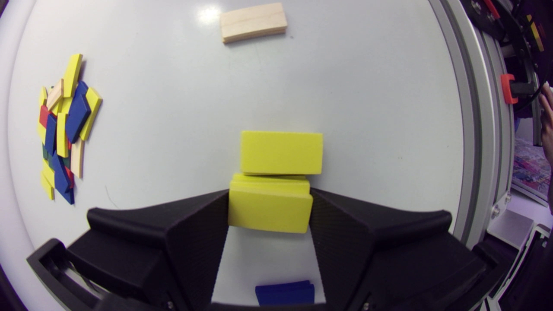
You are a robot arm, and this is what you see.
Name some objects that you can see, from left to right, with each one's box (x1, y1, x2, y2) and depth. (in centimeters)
natural wooden block: [220, 3, 287, 44]; 10.2 cm
blue block: [255, 281, 315, 306]; 11.2 cm

